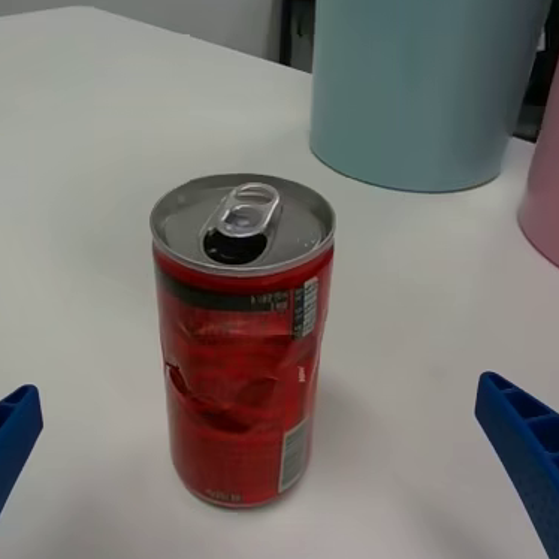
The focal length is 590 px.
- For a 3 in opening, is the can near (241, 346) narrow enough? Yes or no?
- Yes
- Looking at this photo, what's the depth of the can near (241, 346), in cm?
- I'd say 15.9 cm.
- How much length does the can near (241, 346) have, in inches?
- Roughly 4.4 in.
